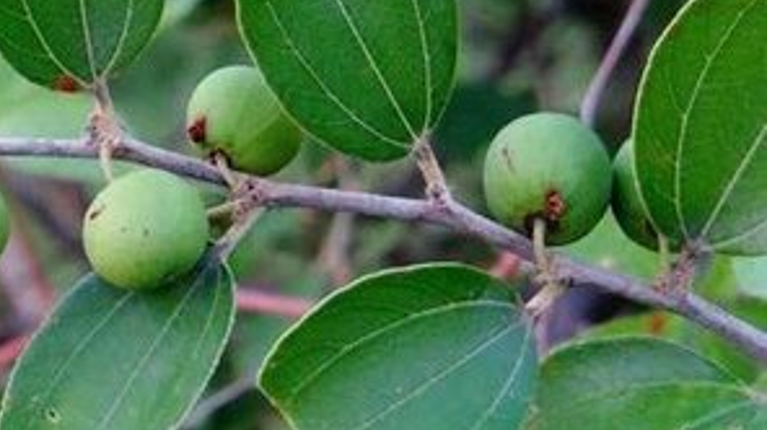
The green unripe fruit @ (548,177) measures 1.5 cm across.
